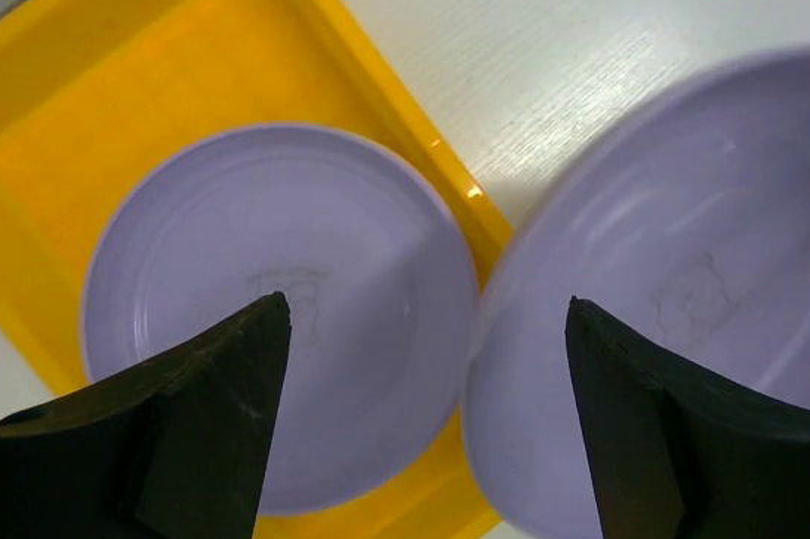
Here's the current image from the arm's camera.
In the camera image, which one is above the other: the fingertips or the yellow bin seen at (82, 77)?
In the camera image, the yellow bin seen at (82, 77) is above the fingertips.

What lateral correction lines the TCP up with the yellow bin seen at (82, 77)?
The TCP must translate sideways to align with the yellow bin seen at (82, 77), by 8.7 inches left.

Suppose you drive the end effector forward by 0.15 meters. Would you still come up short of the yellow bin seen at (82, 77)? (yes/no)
yes

